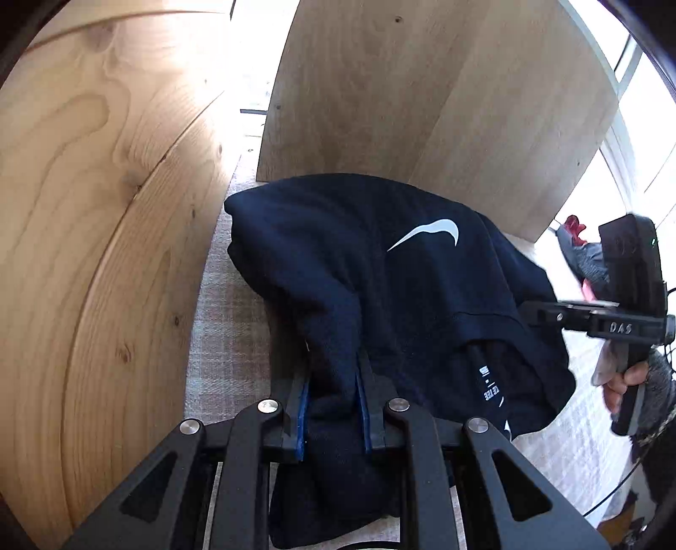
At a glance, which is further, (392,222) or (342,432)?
(392,222)

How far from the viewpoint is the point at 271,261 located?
0.120 metres

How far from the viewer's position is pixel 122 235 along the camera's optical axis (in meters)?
0.105

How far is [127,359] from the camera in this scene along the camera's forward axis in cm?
10.1

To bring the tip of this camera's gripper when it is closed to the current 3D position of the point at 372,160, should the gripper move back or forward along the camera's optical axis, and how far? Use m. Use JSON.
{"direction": "forward", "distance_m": 0.117}

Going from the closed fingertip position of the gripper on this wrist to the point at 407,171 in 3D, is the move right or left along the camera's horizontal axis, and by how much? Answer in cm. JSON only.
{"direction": "right", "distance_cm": 8.2}

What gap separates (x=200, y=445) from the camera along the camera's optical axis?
0.064 meters

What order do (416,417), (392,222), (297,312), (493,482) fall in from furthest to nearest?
(392,222), (297,312), (416,417), (493,482)

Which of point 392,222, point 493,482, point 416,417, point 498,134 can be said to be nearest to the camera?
point 493,482

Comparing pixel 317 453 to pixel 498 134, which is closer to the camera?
pixel 317 453

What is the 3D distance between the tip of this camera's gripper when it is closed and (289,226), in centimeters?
7.1

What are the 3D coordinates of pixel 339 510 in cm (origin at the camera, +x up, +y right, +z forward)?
(-8.3, 0.2, 7.0)

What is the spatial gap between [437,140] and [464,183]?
84 millimetres

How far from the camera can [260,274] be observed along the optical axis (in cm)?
11.9

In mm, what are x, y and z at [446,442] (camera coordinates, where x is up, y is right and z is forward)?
(-51, 37, 68)

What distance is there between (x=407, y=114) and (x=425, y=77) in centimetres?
4.5

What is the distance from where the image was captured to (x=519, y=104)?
19.5 cm

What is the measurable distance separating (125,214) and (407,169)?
269mm

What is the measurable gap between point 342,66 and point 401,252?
167 mm

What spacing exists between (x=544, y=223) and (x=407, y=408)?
548 mm

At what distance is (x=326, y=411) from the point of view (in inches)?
3.59

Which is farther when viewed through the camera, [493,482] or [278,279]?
[278,279]

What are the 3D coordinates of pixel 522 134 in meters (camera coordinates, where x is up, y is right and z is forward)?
(0.200, 0.248, 0.232)

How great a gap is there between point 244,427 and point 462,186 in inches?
13.67

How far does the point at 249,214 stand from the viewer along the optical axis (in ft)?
0.436

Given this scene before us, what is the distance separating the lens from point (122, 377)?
0.094 m

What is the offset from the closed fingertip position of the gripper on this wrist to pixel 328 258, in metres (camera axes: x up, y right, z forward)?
(0.049, -0.003, 0.002)
